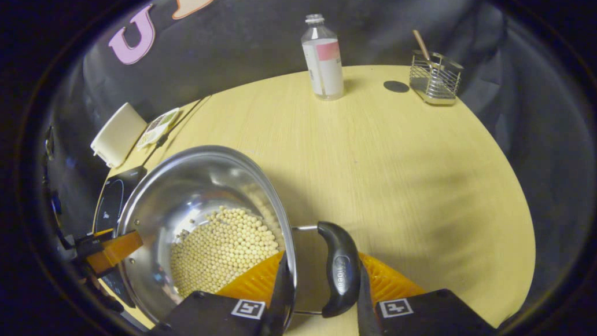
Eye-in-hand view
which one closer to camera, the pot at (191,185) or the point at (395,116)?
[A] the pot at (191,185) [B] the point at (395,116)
A
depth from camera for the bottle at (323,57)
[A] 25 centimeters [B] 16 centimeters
A
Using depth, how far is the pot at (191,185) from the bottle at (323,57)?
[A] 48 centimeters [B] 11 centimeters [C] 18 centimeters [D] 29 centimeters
D
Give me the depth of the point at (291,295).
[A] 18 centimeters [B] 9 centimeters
B
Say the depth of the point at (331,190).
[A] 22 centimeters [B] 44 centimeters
A
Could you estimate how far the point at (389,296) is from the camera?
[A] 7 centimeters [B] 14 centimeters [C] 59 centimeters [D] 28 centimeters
A
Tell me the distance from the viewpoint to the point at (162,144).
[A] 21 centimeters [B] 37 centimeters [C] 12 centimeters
B
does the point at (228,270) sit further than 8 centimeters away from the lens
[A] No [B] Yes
B
